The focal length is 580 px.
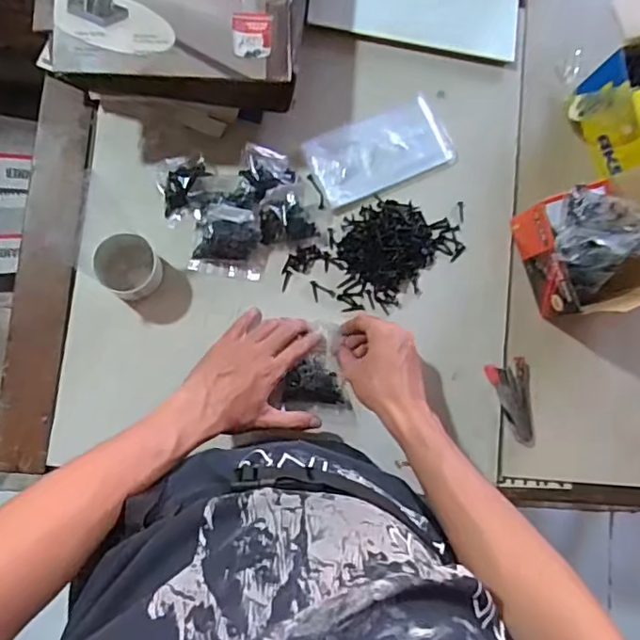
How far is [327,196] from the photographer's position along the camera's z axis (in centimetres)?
62.8

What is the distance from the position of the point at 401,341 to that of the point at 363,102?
291 mm

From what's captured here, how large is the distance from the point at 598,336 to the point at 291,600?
0.522 meters

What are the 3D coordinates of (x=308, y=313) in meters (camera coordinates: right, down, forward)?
(-0.013, -0.007, 0.627)

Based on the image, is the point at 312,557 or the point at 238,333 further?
the point at 238,333

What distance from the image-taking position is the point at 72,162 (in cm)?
61.2

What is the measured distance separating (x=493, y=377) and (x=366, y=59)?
390mm

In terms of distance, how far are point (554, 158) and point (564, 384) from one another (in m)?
0.265

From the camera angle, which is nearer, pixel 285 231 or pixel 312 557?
pixel 312 557

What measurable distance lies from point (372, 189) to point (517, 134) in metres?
0.194

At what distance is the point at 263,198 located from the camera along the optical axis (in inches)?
23.94

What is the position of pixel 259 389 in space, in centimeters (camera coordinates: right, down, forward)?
(-5.6, 6.4, 53.4)

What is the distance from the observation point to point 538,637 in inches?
13.71

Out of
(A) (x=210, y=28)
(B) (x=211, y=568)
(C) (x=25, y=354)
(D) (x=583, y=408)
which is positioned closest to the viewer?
(B) (x=211, y=568)

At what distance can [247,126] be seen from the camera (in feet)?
2.086

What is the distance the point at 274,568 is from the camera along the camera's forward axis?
29.1 centimetres

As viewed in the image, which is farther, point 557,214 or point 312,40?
point 312,40

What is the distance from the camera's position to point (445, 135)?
25.87 inches

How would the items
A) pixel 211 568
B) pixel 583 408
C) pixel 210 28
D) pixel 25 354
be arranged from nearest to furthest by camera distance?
pixel 211 568 → pixel 210 28 → pixel 25 354 → pixel 583 408

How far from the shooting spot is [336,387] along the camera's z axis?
2.007 feet

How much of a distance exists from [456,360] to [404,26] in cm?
39.2

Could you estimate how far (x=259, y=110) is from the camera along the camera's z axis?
25.16 inches

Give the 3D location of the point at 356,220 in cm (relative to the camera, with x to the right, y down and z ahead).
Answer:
(4.0, -11.0, 63.6)
